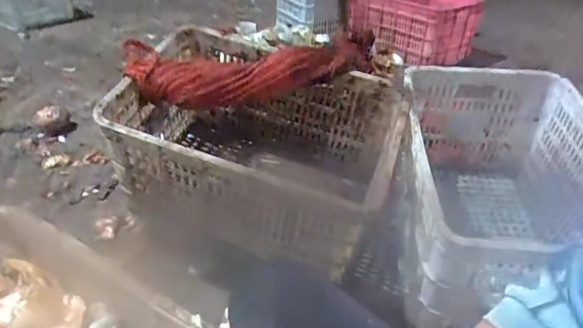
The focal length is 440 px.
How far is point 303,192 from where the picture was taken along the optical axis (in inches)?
30.79

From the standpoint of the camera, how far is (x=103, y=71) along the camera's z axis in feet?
4.878

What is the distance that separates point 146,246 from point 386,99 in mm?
606

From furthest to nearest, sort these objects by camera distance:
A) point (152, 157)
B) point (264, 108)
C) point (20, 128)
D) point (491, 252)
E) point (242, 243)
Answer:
1. point (20, 128)
2. point (264, 108)
3. point (242, 243)
4. point (152, 157)
5. point (491, 252)

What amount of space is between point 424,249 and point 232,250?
0.381m

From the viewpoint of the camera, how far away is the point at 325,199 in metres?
0.793

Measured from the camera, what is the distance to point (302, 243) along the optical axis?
2.671 feet

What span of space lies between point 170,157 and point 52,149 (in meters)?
0.762

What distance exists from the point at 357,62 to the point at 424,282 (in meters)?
0.557

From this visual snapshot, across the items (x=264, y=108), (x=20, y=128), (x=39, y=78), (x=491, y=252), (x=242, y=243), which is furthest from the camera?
(x=39, y=78)

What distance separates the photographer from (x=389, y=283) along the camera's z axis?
2.955 ft

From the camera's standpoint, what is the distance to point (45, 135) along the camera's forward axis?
52.23 inches

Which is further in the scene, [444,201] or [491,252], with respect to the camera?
[444,201]

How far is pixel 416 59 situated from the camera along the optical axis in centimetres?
226.2

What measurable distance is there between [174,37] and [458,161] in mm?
760

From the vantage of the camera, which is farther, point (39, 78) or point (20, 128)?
point (39, 78)

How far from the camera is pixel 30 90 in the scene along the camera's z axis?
4.906ft

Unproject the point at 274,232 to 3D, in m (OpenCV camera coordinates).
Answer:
(-0.031, 0.129, 0.823)

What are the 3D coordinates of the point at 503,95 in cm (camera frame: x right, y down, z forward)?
(51.8, -16.8, 107.5)

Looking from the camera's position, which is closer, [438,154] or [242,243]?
[242,243]

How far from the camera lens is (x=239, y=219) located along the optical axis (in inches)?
32.18

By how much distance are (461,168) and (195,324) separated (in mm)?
866

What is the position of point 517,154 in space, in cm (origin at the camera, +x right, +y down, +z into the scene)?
(54.5, -2.3, 106.0)
